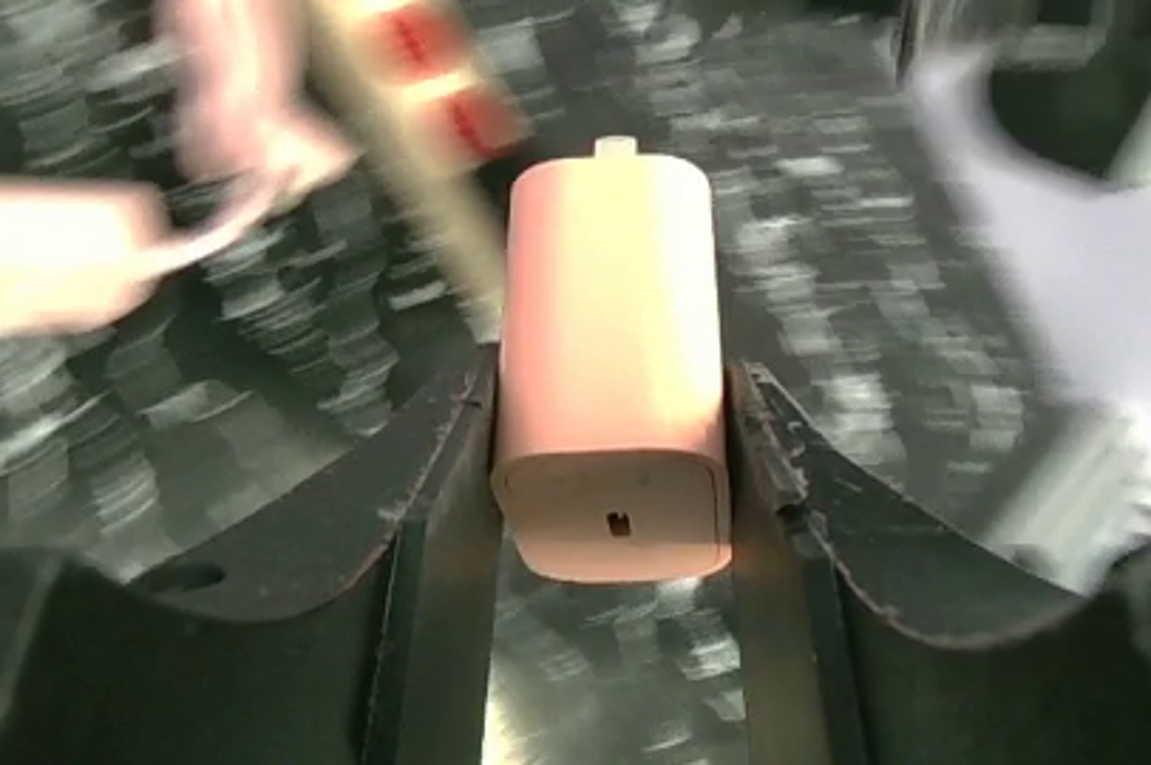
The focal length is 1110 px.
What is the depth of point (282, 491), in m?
0.415
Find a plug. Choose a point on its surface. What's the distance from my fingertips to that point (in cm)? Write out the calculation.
Where the fingertips would meet: pixel (619, 380), depth ≈ 14.9 cm
Plug: pixel (616, 355), depth ≈ 12.8 cm
Ahead = object depth - fingertip depth = 12.8 - 14.9 = -2.1 cm
Right of the fingertips ≈ 0.0 cm
Down from the fingertips ≈ -0.6 cm
Straight-line distance = √(ahead² + right² + down²) = √((-2.1)² + 0.0² + (-0.6)²) = 2.2 cm
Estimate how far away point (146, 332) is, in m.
0.401
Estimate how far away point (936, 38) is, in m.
0.221
